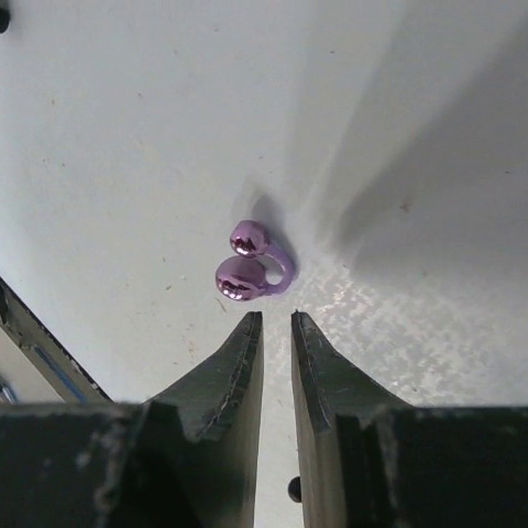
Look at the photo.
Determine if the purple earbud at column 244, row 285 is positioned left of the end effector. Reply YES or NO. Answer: YES.
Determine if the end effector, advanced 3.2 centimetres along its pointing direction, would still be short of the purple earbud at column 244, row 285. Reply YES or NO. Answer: NO.
